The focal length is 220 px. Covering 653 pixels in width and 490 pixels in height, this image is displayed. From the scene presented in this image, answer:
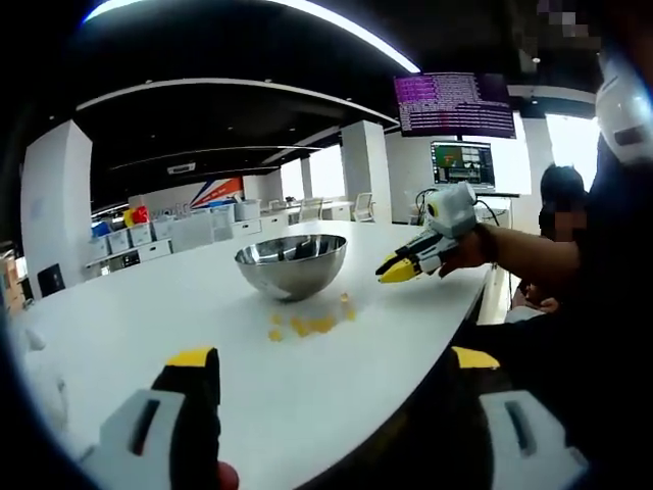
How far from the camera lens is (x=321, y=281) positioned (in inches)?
12.87

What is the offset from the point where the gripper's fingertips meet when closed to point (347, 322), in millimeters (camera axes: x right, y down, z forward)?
(21, 51, 165)

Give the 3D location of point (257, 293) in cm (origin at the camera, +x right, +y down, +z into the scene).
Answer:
(-15.3, 8.9, 40.6)

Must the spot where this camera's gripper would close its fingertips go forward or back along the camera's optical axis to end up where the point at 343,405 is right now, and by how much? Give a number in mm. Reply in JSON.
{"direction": "forward", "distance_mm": 29}

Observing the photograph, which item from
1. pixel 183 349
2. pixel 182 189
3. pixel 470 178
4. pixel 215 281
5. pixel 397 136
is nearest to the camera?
pixel 183 349

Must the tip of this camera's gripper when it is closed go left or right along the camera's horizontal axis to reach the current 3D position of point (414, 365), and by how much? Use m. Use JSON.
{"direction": "right", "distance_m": 0.086}

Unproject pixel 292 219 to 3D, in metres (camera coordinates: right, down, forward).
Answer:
(-0.632, -0.437, 3.184)

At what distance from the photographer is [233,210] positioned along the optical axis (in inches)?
96.66

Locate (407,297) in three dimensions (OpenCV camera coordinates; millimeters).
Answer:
(121, 80, 336)

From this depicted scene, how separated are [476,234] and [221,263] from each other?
70.9 centimetres

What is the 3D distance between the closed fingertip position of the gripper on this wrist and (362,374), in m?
0.105

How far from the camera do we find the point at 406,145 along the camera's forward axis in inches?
179.53

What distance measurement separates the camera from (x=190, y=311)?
334mm

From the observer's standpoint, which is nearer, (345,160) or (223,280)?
(223,280)

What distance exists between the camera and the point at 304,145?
17.672ft

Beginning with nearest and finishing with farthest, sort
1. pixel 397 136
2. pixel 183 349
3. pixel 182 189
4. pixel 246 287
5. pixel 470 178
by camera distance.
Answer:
pixel 183 349
pixel 246 287
pixel 470 178
pixel 397 136
pixel 182 189

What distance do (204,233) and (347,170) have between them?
158.93 inches

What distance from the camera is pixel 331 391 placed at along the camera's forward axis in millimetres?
171

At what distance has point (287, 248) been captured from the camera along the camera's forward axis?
1.423ft

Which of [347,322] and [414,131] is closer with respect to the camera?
[347,322]

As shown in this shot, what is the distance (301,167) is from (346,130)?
1792 mm

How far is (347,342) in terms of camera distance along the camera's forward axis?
24.5cm

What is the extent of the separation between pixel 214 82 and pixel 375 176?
370.2 cm

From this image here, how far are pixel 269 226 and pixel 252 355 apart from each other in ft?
8.653

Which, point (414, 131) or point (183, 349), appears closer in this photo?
point (183, 349)

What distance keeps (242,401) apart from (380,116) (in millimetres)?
5040

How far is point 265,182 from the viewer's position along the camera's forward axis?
6.184 meters
